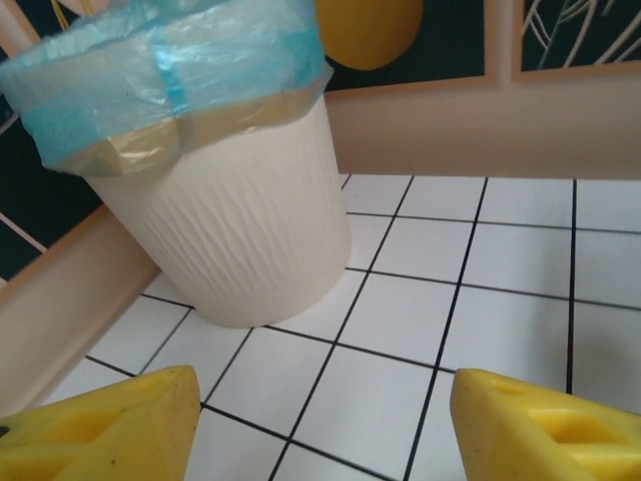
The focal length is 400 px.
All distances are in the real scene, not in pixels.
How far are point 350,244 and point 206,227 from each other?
199 millimetres

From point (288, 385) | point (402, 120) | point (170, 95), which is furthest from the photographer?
point (402, 120)

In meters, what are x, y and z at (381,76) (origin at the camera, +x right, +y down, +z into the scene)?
(0.090, -0.240, 0.570)

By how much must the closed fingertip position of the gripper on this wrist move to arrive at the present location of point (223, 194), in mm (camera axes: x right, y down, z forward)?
(-77, -72, 220)

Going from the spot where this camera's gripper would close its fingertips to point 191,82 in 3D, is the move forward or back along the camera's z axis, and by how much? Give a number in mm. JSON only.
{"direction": "forward", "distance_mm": 157}

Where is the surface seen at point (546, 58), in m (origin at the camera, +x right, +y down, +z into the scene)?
(0.271, -0.219, 0.466)

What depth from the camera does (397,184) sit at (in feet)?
1.87

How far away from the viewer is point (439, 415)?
12.47 inches

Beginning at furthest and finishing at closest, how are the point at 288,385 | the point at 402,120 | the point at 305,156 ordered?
the point at 402,120
the point at 288,385
the point at 305,156

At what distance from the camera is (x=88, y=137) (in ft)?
0.83

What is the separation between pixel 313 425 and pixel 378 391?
2.46 inches

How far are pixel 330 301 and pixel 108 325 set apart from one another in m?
0.30

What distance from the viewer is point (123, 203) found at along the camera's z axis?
323 millimetres

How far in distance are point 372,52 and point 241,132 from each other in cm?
34.5

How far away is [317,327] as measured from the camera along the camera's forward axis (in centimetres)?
41.7

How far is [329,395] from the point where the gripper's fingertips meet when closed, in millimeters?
282

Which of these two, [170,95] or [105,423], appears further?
[170,95]

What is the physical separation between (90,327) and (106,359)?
78mm

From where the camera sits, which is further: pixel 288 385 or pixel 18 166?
pixel 18 166

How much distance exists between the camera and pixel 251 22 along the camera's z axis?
0.849ft

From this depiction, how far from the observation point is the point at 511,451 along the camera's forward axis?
0.217ft

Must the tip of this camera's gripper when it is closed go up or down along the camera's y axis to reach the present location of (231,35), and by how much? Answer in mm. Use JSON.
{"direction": "up", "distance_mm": 167}

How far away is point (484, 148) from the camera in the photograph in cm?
56.9

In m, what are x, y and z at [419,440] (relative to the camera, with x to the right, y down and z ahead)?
(0.078, 0.154, 0.307)

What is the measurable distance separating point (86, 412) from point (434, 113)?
1.912 ft

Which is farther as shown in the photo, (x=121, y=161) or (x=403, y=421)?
(x=403, y=421)

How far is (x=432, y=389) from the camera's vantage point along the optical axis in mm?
334
